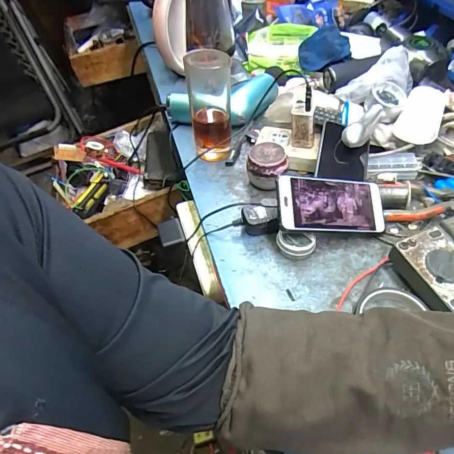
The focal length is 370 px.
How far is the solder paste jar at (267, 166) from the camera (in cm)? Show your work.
Edge pixels: (267, 142), (267, 190)
True size across the line of sight ~ 7.4 cm
Size in the image = 190 - 142 = 48 px
Depth = focal length * true size / size in the image = 370 * 7.4 / 48 = 57.0 cm
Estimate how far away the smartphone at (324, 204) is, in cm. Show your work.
Edge pixels: (278, 204), (382, 207)
True size across the line of sight ~ 14.0 cm
Size in the image = sqrt((382 - 278)**2 + (207 - 204)**2) = 104 px
Depth = focal length * true size / size in the image = 370 * 14.0 / 104 = 49.8 cm
